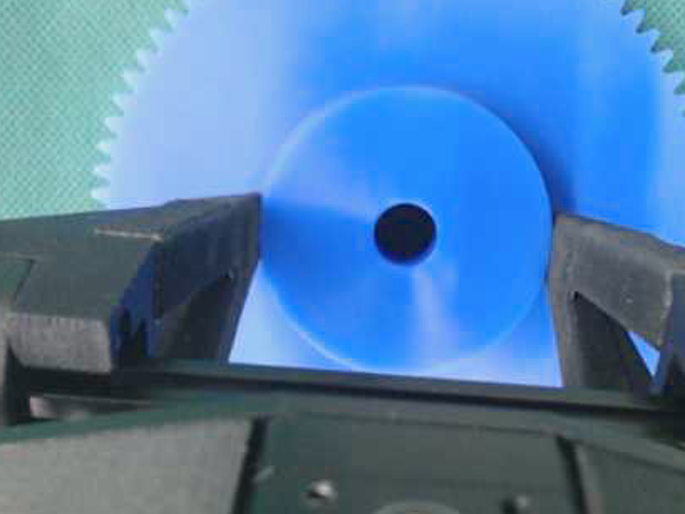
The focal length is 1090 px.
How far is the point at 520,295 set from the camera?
187 mm

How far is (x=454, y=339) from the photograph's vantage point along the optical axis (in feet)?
0.62

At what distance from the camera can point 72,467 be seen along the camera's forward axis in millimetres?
94

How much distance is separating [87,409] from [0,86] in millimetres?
100

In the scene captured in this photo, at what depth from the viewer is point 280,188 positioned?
18.8 cm

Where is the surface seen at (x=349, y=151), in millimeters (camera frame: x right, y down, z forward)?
(1, -18, 187)

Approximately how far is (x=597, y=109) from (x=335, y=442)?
10.8cm

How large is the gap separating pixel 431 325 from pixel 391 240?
1.7cm

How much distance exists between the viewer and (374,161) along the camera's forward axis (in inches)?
7.35

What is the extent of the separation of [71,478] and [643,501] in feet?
0.16

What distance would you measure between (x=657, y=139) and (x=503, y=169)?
0.088 feet

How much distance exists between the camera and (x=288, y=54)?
19.3 cm

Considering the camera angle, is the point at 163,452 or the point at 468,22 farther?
the point at 468,22

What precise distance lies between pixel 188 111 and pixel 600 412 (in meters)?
0.10

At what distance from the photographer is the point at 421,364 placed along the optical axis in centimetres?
19.0

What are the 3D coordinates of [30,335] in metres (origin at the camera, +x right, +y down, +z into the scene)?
(-0.033, 0.009, 0.119)

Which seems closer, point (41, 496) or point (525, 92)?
point (41, 496)

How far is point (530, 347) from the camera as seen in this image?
19.5cm

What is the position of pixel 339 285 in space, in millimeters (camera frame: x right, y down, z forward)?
(-1, 5, 189)

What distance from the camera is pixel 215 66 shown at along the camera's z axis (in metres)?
0.20

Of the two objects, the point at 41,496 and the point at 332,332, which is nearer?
the point at 41,496
